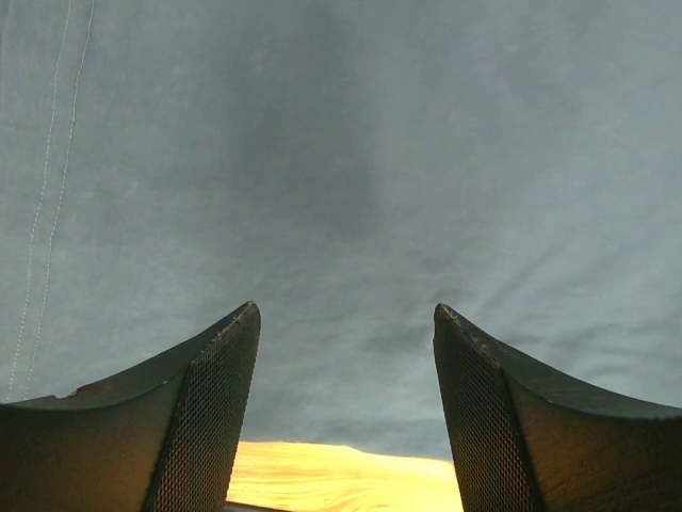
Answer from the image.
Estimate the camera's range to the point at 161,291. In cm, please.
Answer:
18.3 centimetres
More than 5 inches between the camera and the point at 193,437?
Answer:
no
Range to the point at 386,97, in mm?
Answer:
173 millimetres
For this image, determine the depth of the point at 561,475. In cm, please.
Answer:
6.1 centimetres
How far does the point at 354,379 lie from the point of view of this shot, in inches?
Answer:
9.0 inches
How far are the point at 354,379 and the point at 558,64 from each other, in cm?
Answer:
18.4 centimetres
